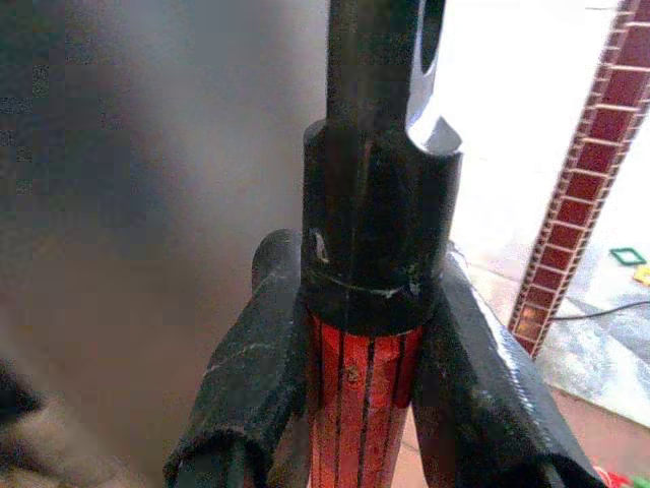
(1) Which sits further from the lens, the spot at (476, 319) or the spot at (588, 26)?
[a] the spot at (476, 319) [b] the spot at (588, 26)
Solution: b
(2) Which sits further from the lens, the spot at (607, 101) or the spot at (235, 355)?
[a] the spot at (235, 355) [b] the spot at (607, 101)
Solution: b
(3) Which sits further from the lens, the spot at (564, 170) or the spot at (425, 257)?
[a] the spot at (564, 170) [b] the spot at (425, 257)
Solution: a
